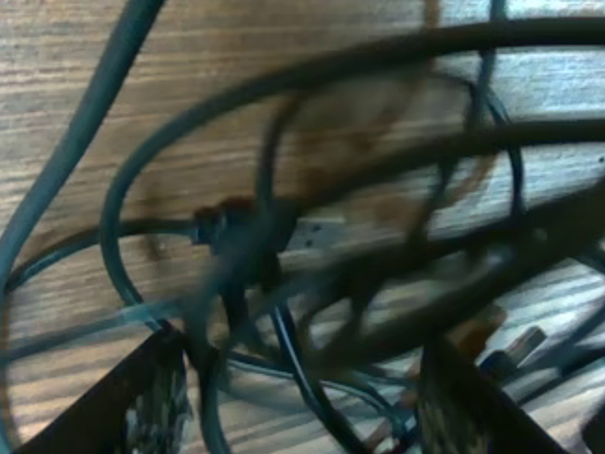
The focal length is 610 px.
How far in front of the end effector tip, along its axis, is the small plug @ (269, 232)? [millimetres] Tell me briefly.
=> 52 millimetres along the approach axis.
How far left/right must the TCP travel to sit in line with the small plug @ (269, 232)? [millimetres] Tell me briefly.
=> 9 millimetres left, roughly.
